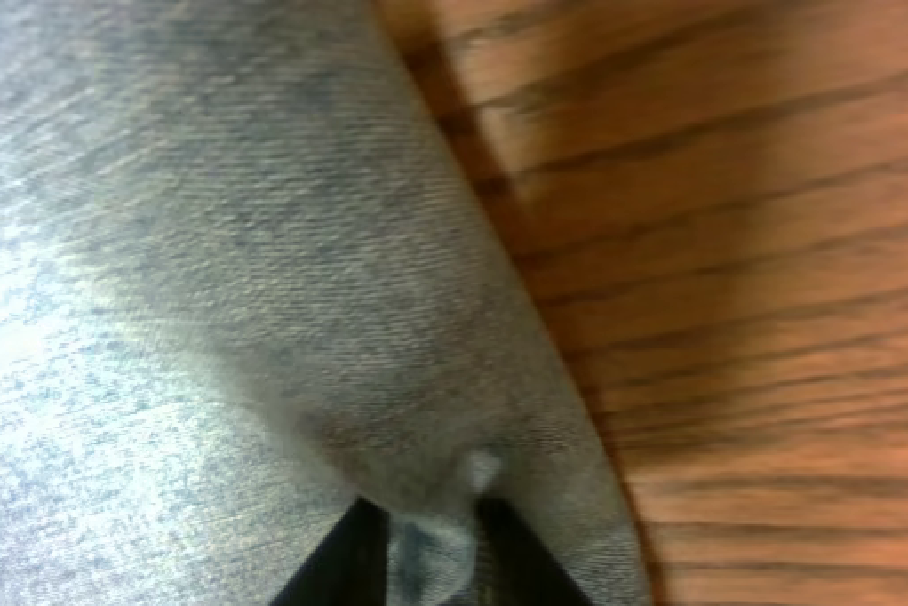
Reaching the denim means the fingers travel 0.032 meters to the left, 0.033 meters up and 0.003 meters forward.
